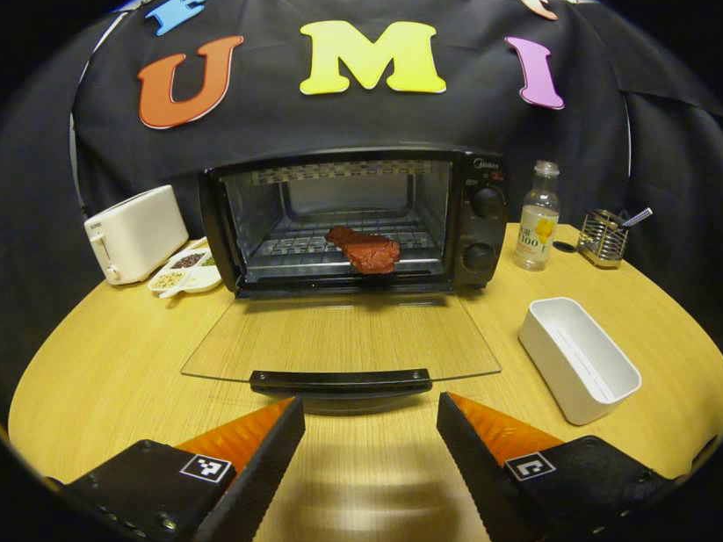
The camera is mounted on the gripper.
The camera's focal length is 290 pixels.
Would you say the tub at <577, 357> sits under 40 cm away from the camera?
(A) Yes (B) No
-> (A) Yes
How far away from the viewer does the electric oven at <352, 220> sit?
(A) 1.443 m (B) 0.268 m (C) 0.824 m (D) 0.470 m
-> (D) 0.470 m
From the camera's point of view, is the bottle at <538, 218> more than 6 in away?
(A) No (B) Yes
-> (B) Yes
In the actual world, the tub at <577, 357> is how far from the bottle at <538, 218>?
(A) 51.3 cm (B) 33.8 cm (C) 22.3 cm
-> (C) 22.3 cm
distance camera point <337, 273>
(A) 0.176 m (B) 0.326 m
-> (B) 0.326 m
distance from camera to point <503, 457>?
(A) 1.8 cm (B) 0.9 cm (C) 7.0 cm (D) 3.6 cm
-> (C) 7.0 cm
